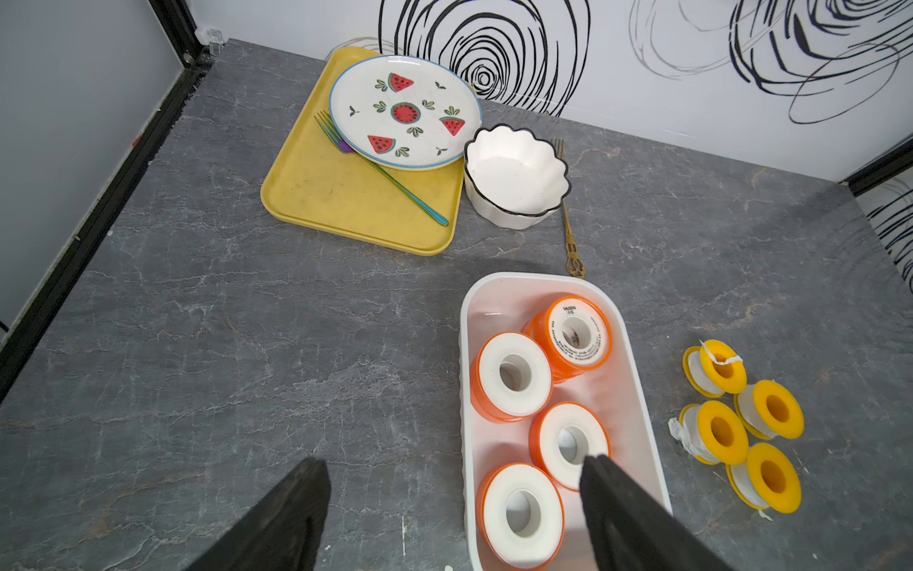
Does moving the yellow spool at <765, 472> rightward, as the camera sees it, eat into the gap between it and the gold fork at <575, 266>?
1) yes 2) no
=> 2) no
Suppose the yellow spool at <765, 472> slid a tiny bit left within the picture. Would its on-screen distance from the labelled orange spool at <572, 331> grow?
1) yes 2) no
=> 2) no
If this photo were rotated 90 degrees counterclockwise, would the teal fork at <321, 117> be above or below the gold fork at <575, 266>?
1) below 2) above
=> 1) below
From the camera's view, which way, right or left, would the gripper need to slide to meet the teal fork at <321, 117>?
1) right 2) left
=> 2) left
